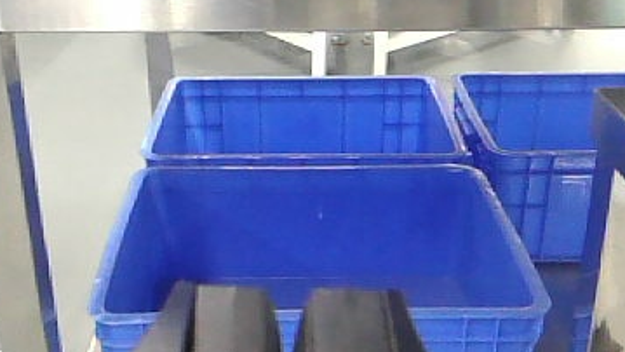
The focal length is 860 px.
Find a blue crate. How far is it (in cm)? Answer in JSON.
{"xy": [289, 230], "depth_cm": 109.8}
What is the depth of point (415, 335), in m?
0.10
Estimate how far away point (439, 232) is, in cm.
110.4
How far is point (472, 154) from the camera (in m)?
1.22
